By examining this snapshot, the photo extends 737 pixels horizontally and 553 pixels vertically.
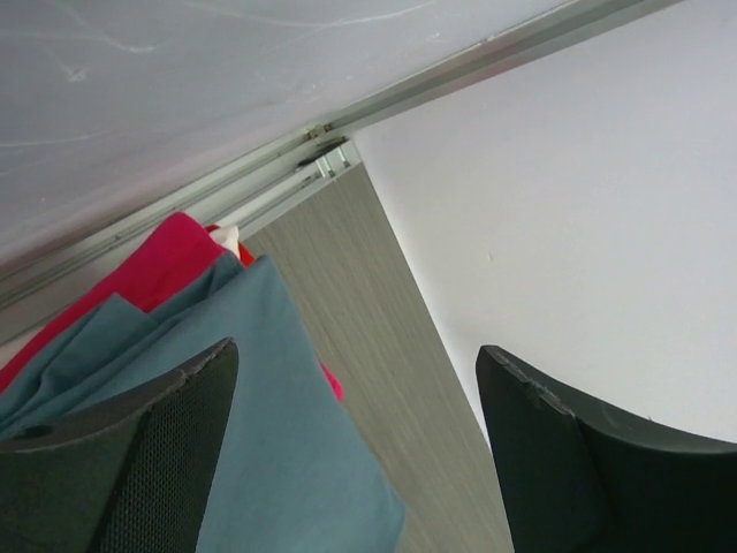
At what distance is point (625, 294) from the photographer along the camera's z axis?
47.1 centimetres

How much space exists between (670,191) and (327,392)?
1.118 feet

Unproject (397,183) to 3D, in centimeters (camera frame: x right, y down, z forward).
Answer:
(3.4, -11.5, 54.6)

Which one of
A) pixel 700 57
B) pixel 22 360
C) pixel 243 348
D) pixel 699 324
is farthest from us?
pixel 699 324

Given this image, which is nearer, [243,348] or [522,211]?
[243,348]

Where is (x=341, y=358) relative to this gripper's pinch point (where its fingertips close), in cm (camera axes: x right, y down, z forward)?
(-2.8, 7.1, 35.7)

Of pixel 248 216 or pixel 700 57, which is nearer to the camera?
pixel 700 57

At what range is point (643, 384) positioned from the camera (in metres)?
0.52

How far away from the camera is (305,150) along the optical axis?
19.50 inches

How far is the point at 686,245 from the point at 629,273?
5.8 centimetres

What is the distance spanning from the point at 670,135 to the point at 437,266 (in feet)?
0.95

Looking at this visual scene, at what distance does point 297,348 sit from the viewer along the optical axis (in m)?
0.30

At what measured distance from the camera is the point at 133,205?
36.7 cm

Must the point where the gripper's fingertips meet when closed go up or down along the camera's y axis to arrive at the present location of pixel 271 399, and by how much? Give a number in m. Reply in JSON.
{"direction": "down", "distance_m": 0.058}

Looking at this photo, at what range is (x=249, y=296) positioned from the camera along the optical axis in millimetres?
278

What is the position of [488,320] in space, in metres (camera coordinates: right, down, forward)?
(0.157, 0.055, 0.595)

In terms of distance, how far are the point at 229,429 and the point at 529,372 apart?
2.86 inches

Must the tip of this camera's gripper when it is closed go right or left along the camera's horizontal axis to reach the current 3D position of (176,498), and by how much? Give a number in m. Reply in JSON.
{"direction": "left", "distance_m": 0.031}

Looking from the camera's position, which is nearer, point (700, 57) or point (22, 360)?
point (22, 360)

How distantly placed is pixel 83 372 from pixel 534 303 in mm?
468

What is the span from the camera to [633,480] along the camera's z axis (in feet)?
0.17

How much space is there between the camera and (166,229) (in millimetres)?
277

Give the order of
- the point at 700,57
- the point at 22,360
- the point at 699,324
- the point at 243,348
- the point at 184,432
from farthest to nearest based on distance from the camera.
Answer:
the point at 699,324 > the point at 700,57 > the point at 22,360 > the point at 243,348 > the point at 184,432

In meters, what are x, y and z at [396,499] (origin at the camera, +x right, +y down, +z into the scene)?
(0.022, 0.180, 0.368)

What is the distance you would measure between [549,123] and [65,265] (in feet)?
1.40

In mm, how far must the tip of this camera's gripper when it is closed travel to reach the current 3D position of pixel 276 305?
153

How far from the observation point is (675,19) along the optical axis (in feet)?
1.07
